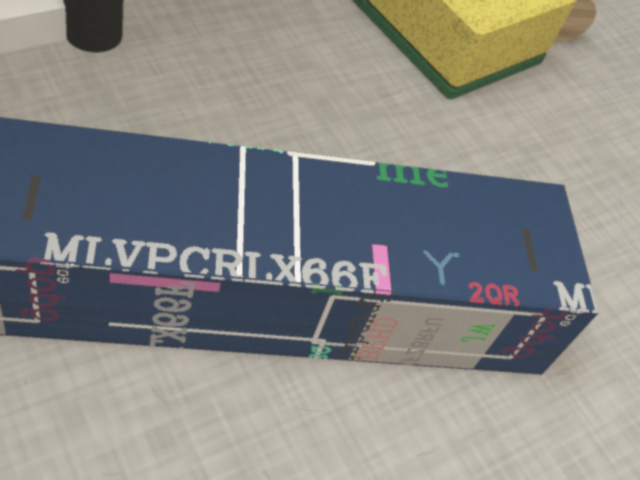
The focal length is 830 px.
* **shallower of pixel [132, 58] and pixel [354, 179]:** pixel [354, 179]
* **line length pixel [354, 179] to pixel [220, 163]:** 4 centimeters
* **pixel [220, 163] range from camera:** 23 centimeters
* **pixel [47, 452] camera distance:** 21 centimeters
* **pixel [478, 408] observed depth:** 25 centimeters
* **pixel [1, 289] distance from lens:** 21 centimeters
